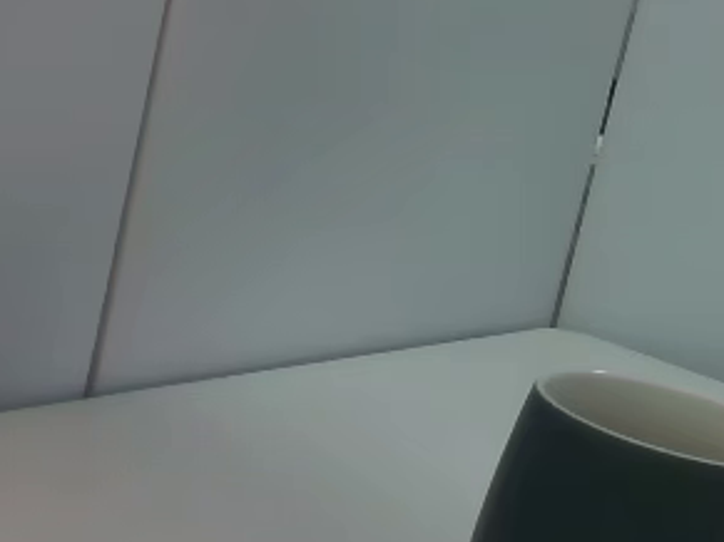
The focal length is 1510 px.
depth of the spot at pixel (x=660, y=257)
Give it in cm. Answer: ~99.5 cm.
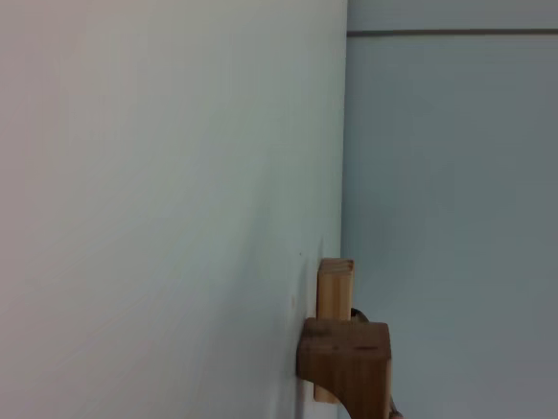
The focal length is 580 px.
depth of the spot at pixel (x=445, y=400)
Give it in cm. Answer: ~56.0 cm.
